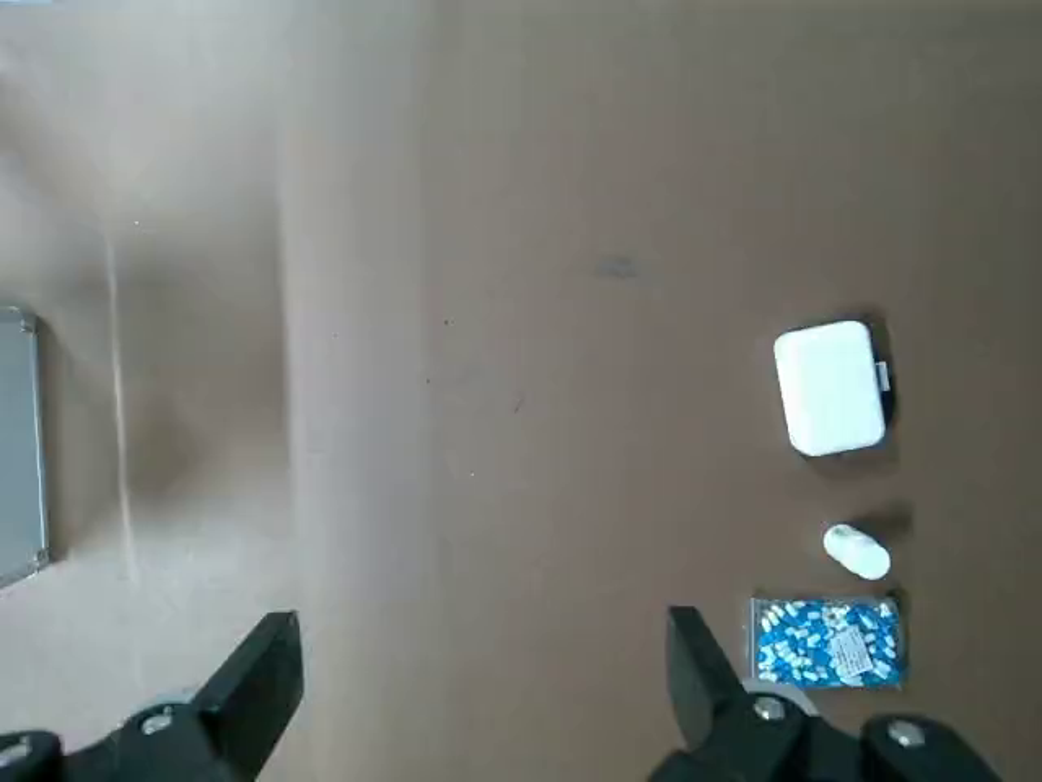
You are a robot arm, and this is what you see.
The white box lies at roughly 0.531 m from the camera.
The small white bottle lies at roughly 0.523 m from the camera.
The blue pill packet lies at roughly 0.567 m from the camera.
